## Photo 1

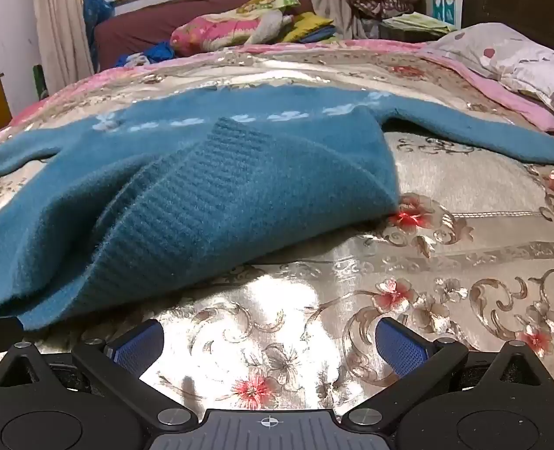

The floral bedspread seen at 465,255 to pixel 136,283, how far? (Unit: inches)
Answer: ~9.1 inches
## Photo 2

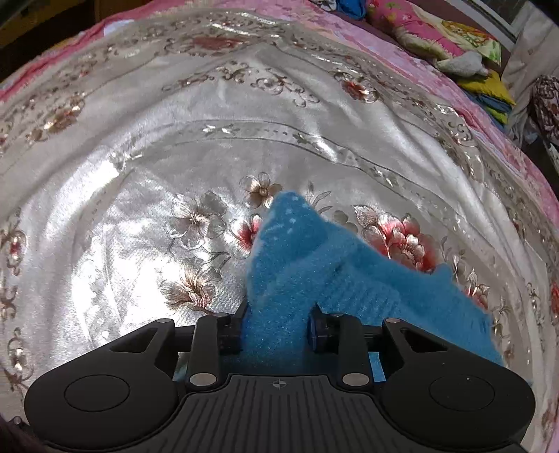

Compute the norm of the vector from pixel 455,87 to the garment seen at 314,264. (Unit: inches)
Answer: ~36.4 inches
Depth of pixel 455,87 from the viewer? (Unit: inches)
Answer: ~24.4 inches
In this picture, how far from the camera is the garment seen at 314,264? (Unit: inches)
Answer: ~5.2 inches
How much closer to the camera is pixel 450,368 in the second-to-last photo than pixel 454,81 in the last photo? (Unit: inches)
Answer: 33.1 inches
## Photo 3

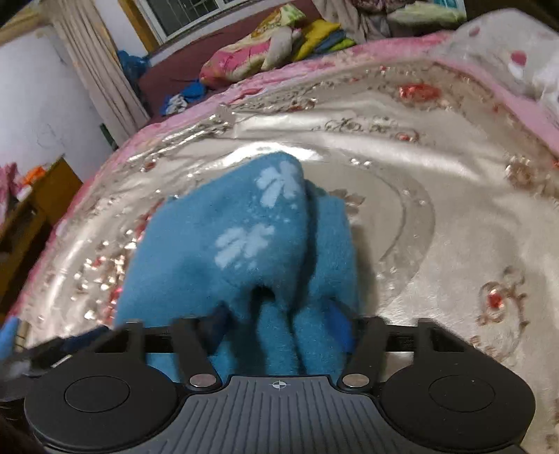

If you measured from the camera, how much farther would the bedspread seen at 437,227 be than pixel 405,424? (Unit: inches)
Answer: ~6.9 inches
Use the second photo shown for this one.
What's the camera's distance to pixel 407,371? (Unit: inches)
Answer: ~2.2 inches
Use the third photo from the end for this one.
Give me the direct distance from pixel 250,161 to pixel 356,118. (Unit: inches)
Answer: ~7.4 inches
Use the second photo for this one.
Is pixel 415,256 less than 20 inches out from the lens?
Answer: yep
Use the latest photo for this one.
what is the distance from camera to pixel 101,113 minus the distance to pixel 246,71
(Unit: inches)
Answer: ~17.5 inches
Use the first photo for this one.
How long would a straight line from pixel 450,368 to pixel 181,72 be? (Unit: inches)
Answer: ~36.9 inches
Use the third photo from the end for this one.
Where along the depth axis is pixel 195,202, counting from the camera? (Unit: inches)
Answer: ~7.8 inches
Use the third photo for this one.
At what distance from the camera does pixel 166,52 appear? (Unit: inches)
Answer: ~63.6 inches
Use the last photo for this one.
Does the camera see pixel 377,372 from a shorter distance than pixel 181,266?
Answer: yep
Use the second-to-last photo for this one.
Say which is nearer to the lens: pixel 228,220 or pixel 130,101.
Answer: pixel 228,220
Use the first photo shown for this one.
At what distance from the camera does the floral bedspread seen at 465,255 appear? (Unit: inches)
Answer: ~8.6 inches
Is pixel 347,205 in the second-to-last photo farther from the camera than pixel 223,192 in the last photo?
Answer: yep
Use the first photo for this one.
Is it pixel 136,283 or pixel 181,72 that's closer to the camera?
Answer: pixel 136,283
